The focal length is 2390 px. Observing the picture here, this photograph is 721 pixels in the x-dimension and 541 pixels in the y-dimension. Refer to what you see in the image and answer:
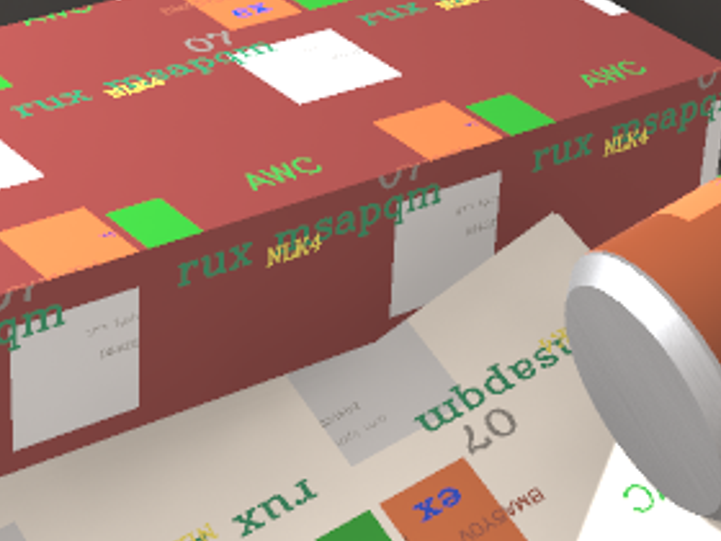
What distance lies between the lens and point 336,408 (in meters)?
0.45

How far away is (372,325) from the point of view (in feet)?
1.49

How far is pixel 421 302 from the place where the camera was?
459mm

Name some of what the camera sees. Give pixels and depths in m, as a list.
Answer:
- box (209, 179): 0.433 m

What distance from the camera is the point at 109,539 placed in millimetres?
435
